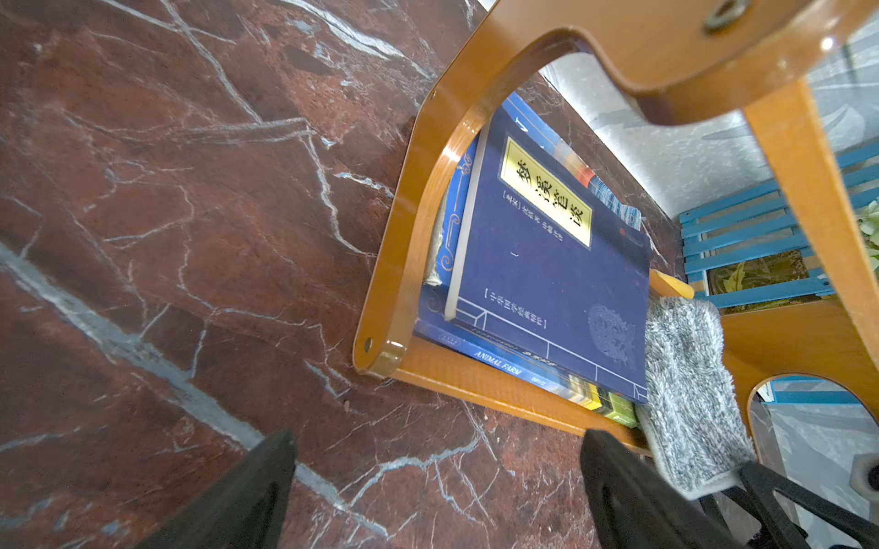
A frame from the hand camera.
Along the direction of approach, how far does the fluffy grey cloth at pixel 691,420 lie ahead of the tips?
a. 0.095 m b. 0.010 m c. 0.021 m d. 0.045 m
a

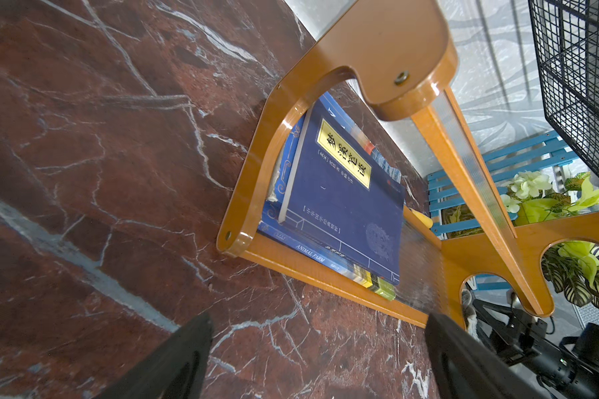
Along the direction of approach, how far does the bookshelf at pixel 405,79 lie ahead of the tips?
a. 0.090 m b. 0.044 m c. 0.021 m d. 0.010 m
b

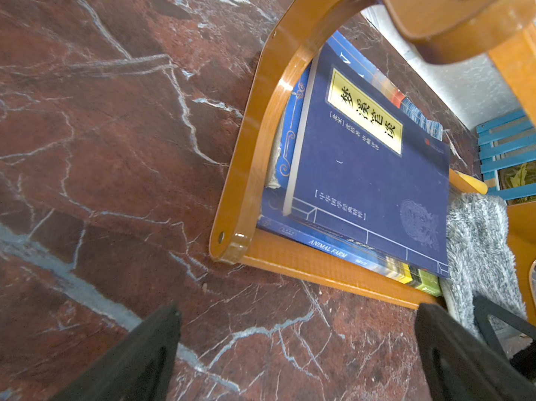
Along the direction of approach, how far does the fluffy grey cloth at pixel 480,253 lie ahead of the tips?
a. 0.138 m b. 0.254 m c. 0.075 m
a

